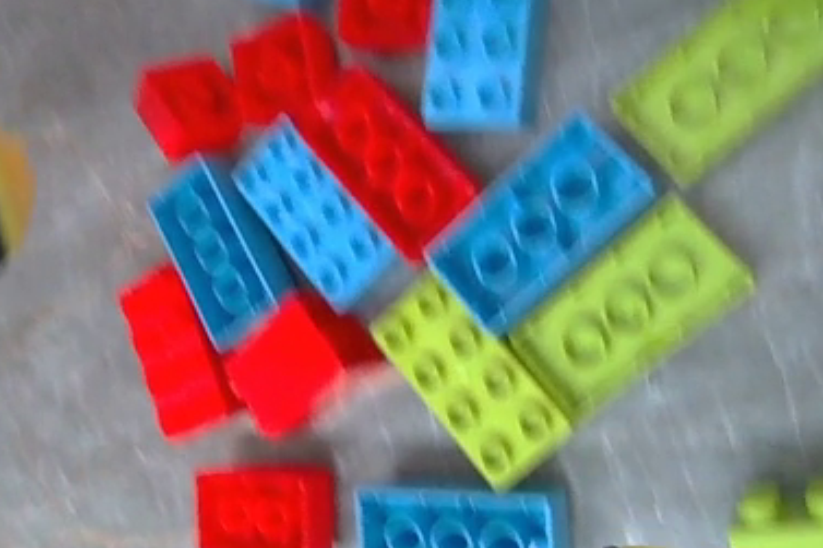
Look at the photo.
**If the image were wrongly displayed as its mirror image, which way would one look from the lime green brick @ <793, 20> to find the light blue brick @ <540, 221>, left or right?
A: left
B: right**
B

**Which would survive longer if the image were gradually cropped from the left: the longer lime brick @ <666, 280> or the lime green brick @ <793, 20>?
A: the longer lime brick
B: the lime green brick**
B

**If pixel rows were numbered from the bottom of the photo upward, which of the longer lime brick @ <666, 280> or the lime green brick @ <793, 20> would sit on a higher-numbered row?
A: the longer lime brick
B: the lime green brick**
B

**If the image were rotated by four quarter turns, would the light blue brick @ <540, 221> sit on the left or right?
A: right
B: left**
A

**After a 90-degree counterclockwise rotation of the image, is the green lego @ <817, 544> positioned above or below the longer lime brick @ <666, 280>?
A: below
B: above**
B

